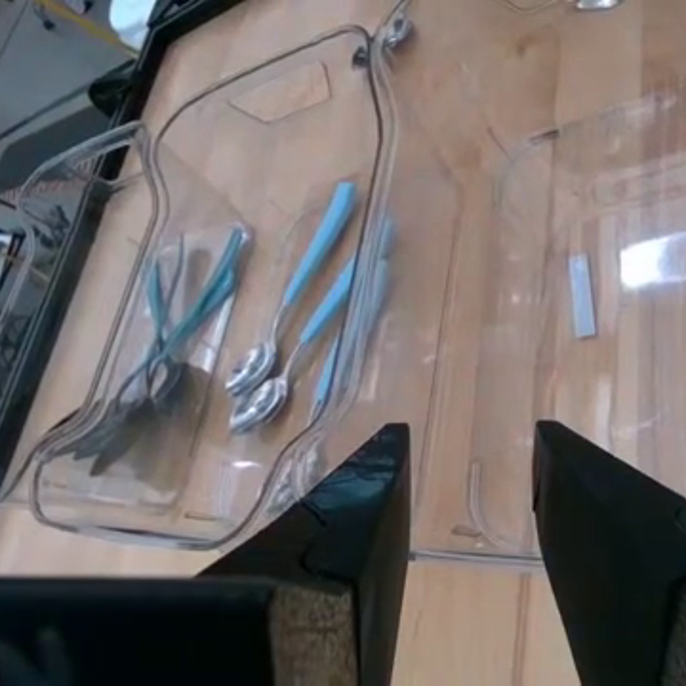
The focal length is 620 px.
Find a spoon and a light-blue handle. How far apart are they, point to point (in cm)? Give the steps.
Spoon: pixel (258, 361), depth ≈ 39.9 cm
Light-blue handle: pixel (338, 210), depth ≈ 40.9 cm
Gap in the image plane ≈ 11.2 cm
Depth gap = 40.9 - 39.9 = 1.0 cm
Straight-line distance = sqrt(gap in the image plane^2 + depth gap^2) = sqrt(11.2^2 + 1.0^2) = 11.2 cm
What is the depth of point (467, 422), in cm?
30.8
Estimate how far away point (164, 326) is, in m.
0.48
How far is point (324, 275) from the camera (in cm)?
40.6
